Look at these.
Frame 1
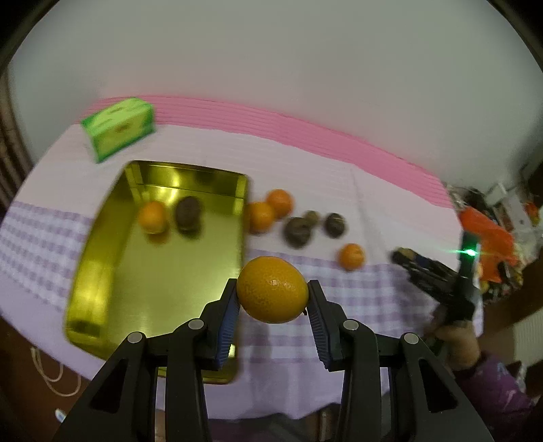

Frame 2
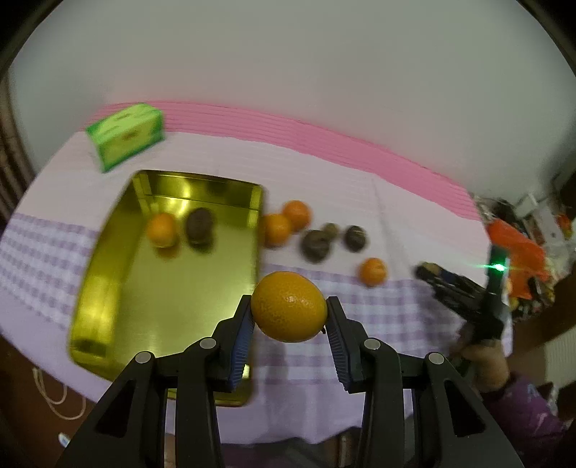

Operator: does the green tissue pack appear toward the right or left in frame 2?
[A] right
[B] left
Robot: B
